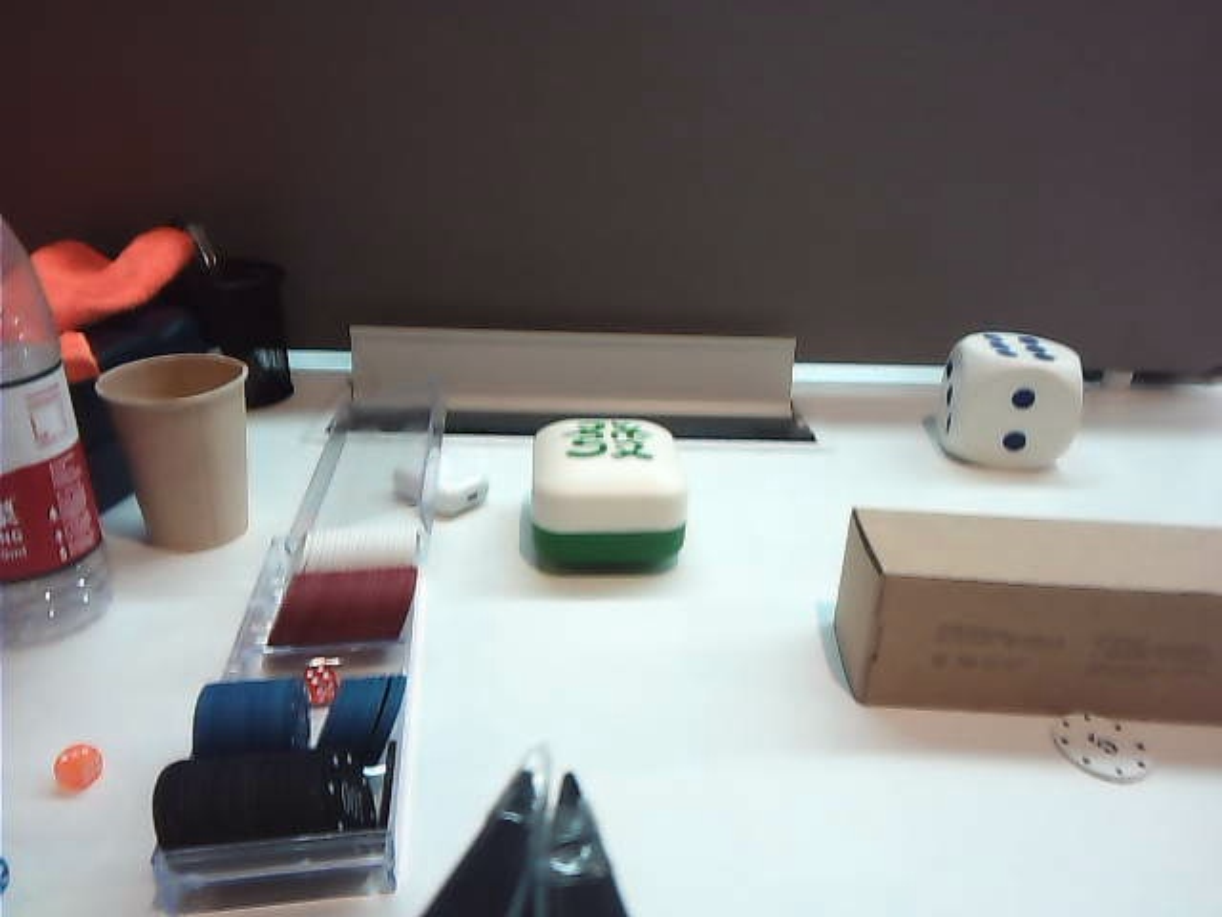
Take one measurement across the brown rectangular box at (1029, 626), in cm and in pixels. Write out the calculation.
Physical size ≈ 9.0 cm
Edges: (1024, 713), (1036, 519)
Size in pixels = √((1036 - 1024)² + (713 - 519)²) = 194 px
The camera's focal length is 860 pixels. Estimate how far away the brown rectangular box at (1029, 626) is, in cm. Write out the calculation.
Depth = focal length × physical size / size in pixels = 860 × 9.0 / 194 = 39.9 cm
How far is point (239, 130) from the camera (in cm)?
66.3
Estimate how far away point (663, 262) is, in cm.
72.9
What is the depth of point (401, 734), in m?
0.36
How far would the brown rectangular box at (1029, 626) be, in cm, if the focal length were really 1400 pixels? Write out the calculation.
Depth = focal length × physical size / size in pixels = 1400 × 9.0 / 194 = 64.9 cm
